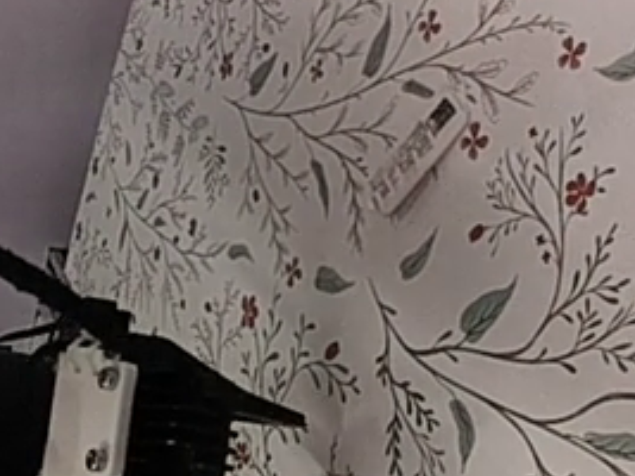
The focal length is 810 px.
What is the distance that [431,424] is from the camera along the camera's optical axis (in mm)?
307

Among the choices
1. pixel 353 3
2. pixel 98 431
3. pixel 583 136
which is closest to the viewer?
pixel 98 431

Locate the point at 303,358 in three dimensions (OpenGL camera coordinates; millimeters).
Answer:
(-7, -58, -389)

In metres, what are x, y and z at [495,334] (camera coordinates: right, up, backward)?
(0.064, -0.034, -0.287)

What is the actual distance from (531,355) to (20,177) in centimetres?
60.9

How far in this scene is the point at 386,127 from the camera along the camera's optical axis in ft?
1.17

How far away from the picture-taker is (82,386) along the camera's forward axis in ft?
0.83

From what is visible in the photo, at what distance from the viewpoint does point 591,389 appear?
0.812 feet

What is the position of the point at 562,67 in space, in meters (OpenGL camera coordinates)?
(0.087, 0.060, -0.275)

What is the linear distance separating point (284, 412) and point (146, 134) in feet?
1.07

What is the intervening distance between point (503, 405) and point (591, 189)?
8.1 cm

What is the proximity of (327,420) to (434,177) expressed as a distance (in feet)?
0.40

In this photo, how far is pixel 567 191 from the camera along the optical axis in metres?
0.27

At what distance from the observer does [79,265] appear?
711 mm

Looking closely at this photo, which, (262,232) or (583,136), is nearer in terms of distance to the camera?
(583,136)

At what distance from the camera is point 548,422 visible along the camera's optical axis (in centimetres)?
26.0

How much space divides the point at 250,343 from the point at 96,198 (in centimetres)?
31.9

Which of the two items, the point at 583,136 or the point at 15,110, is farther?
the point at 15,110

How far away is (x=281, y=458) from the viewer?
1.289ft

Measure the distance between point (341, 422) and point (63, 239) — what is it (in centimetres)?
52.4

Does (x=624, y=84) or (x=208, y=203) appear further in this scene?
(x=208, y=203)

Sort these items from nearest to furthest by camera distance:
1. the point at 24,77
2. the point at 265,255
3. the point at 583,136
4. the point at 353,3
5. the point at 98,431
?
1. the point at 98,431
2. the point at 583,136
3. the point at 353,3
4. the point at 265,255
5. the point at 24,77

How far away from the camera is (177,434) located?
227mm
